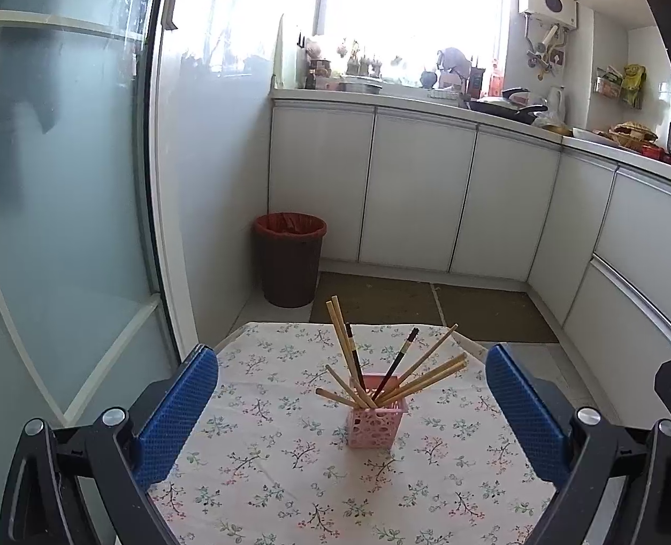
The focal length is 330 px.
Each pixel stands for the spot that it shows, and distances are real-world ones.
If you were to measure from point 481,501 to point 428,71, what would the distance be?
6.111 ft

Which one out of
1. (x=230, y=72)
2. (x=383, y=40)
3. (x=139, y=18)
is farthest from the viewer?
(x=383, y=40)

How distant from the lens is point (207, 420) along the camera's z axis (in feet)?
1.55

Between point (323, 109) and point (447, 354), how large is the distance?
97.4 cm

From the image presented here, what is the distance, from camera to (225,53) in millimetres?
685

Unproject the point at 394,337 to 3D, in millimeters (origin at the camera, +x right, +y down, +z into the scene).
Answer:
(124, 140, 687)

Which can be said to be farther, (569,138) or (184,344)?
(569,138)

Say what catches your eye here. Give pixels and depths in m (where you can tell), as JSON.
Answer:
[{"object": "red liner", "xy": [290, 223], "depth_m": 1.294}, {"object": "floral cloth", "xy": [300, 505], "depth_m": 0.364}, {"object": "frosted glass door", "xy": [48, 163]}, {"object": "small pink perforated holder", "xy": [374, 419], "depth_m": 0.424}]

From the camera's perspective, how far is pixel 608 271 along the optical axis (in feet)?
2.61

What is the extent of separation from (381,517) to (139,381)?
385 mm

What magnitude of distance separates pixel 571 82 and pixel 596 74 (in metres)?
0.21

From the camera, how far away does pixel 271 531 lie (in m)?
0.32

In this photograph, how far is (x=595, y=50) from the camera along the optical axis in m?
0.98

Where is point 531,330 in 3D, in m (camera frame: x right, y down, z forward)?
(0.799, 0.248, 1.174)

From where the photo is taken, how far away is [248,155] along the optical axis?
1.03 meters

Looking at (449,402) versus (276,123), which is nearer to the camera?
(449,402)

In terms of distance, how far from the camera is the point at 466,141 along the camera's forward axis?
44.57 inches

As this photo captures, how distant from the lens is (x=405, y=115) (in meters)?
1.12
